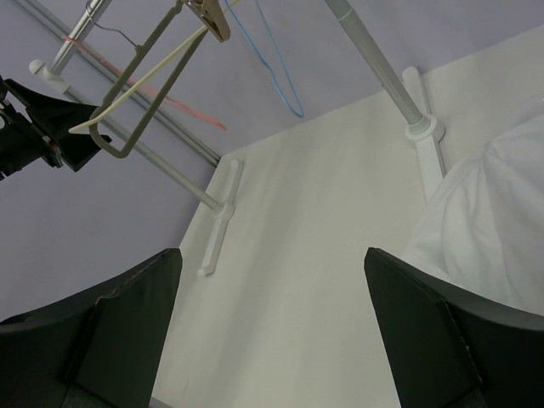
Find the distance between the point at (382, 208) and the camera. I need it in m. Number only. 0.543
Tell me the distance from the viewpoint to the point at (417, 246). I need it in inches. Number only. 12.8
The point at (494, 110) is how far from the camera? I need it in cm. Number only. 50.6
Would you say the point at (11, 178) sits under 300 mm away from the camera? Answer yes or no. no
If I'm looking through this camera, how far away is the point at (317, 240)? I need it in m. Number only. 0.600
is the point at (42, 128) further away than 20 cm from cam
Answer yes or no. yes
